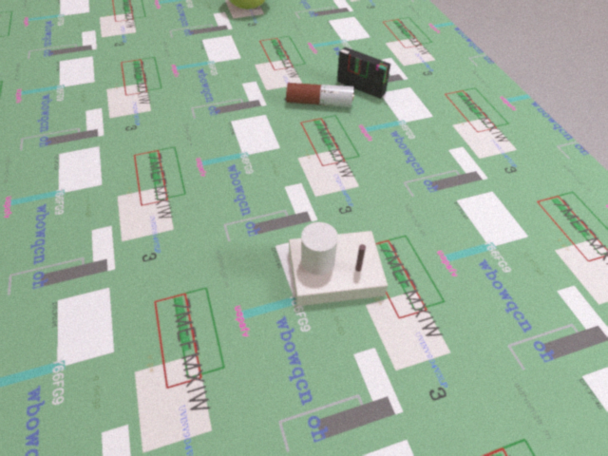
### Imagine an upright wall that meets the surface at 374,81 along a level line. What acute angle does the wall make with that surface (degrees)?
0°

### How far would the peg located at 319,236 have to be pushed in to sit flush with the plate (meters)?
0.030m

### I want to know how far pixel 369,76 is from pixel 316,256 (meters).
0.256m

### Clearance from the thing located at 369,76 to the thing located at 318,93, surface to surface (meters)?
0.018m

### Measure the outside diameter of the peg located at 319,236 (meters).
0.026m

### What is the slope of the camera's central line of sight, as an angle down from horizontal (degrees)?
51°

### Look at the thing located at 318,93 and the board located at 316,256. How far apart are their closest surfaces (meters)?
0.174m

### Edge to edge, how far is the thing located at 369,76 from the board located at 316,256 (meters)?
0.198m

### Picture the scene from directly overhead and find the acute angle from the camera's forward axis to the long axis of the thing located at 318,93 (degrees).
85°

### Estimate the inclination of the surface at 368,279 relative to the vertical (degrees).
90°

